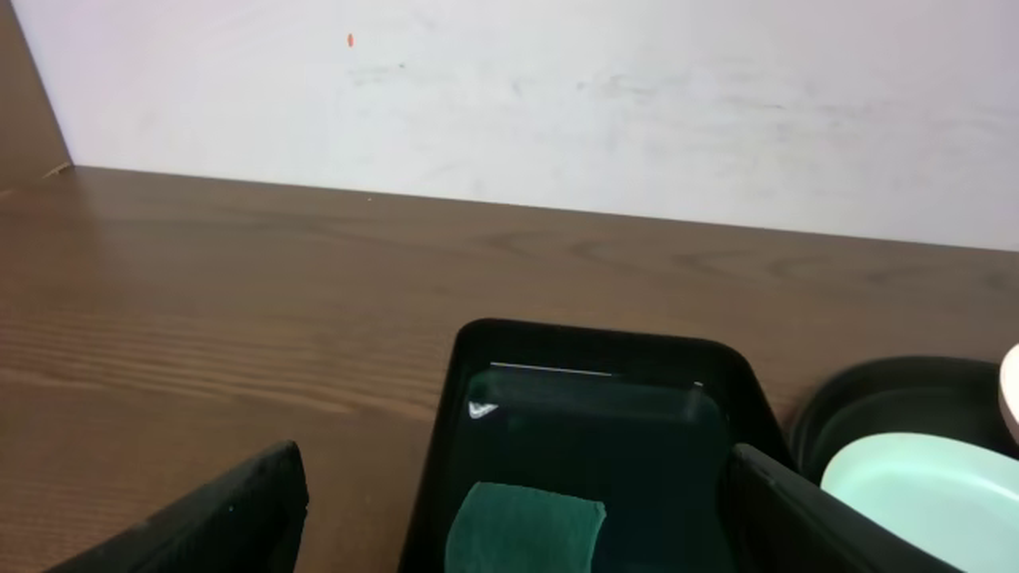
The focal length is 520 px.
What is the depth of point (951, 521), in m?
0.28
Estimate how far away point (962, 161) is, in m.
0.56
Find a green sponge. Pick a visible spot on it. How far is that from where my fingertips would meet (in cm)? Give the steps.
Where the fingertips would meet: at (508, 469), depth ≈ 9.5 cm
Green sponge: at (526, 530), depth ≈ 23.0 cm
Ahead = object depth − fingertip depth = 23.0 − 9.5 = 13.5 cm
Right of the fingertips ≈ 0.7 cm
Down from the fingertips ≈ 7.5 cm
Distance = √(ahead² + right² + down²) = √(13.5² + 0.7² + 7.5²) = 15.5 cm
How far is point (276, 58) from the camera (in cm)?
54.6
